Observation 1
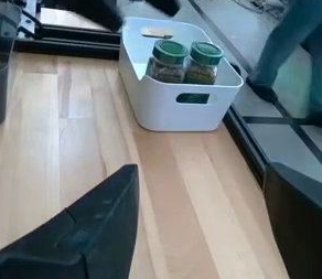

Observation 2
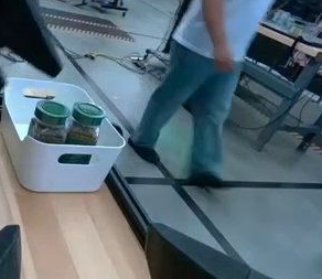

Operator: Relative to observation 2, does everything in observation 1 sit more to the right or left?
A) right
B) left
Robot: A)
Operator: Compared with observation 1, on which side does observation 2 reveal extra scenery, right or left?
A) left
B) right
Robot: B)
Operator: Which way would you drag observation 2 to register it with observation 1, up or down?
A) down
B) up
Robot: B)
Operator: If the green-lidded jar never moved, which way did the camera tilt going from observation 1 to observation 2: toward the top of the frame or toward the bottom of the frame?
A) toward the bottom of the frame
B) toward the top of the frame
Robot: B)
